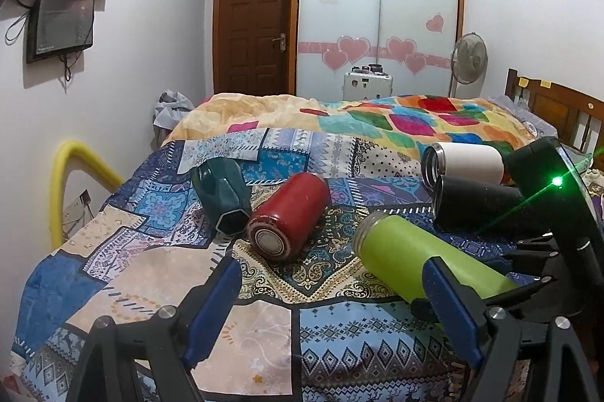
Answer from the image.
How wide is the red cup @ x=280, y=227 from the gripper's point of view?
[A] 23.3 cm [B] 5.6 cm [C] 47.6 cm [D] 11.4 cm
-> [B] 5.6 cm
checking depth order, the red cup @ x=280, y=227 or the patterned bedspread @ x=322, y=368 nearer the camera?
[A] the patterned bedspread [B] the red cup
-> [A] the patterned bedspread
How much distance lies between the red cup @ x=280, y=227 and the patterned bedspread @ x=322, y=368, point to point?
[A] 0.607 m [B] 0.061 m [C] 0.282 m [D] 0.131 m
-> [D] 0.131 m
